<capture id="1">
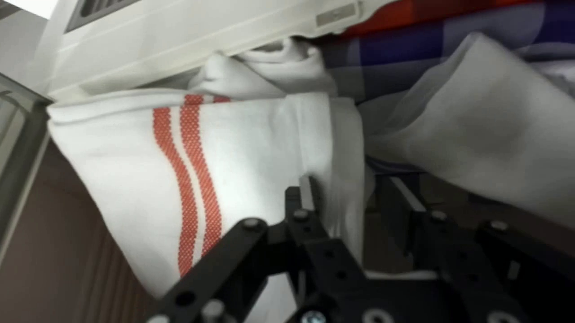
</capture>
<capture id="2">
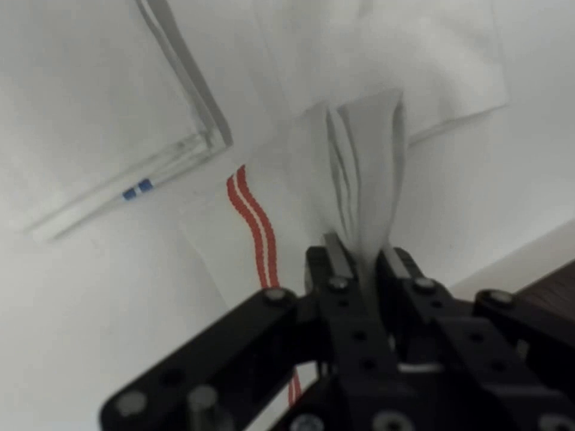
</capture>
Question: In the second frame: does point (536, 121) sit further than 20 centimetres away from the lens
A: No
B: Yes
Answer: B

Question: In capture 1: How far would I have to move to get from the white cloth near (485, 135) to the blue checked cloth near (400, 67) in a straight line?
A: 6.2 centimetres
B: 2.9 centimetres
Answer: A

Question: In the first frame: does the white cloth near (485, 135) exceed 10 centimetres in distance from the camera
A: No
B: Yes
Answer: B

